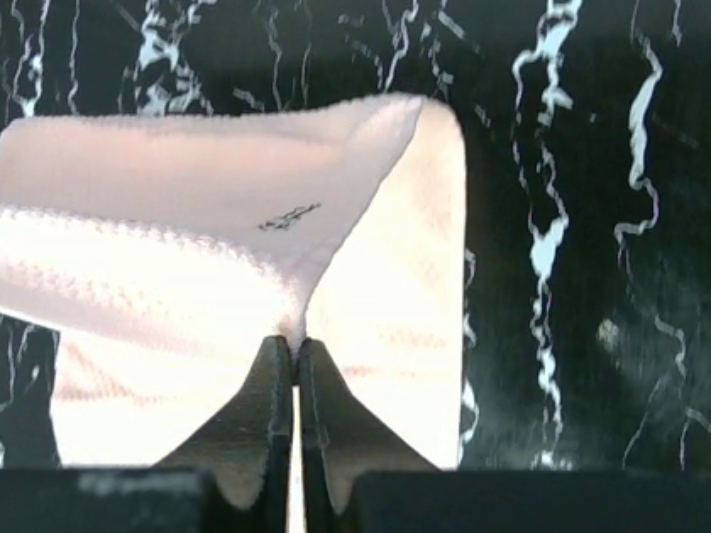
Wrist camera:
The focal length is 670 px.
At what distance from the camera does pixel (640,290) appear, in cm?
Depth: 30.4 cm.
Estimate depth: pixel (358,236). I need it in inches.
Roughly 13.4 in.
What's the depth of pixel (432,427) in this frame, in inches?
Approximately 13.1 in.
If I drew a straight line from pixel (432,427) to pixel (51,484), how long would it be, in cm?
That's roughly 31.2 cm.
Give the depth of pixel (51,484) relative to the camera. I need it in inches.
Depth: 1.3 in.
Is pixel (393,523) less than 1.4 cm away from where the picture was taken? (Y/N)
N
